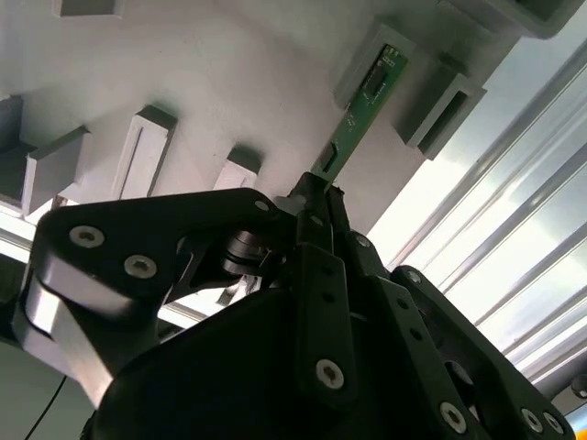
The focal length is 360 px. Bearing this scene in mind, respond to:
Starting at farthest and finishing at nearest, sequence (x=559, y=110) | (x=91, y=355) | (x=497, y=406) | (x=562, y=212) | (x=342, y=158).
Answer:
(x=562, y=212), (x=559, y=110), (x=342, y=158), (x=497, y=406), (x=91, y=355)

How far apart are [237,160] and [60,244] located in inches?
4.77

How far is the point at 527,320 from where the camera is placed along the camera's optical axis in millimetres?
251

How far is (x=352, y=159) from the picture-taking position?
18.8 centimetres

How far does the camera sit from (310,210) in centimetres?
12.8

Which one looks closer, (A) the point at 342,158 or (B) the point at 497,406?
(B) the point at 497,406

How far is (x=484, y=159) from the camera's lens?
0.631ft

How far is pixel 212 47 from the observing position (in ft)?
0.535

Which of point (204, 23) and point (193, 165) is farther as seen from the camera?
point (193, 165)

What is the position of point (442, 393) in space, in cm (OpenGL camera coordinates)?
(2.9, -3.4, -6.9)

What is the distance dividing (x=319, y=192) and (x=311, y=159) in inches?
1.87

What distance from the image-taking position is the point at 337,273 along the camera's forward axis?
0.093m

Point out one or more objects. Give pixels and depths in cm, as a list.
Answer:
- ram (364, 92): 15.2 cm

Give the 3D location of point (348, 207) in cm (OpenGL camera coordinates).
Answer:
(3.2, 0.6, -20.3)

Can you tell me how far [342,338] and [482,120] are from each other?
0.157 meters

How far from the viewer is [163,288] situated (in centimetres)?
7.0

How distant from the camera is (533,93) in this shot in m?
0.174

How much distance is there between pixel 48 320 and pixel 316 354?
5.3 cm
